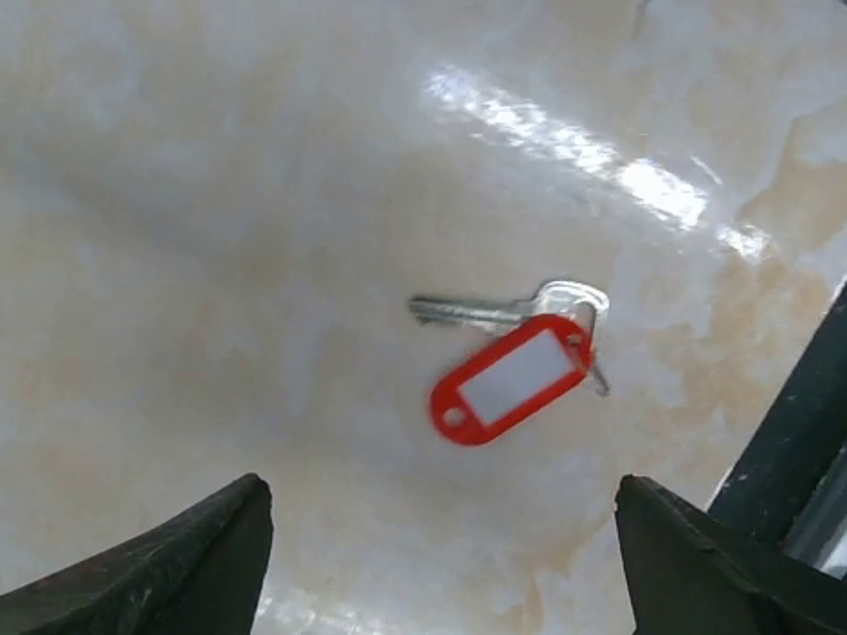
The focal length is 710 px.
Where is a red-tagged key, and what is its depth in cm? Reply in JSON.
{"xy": [536, 363], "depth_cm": 19.4}
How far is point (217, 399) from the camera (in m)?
0.193
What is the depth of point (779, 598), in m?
0.082
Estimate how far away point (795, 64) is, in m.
0.177
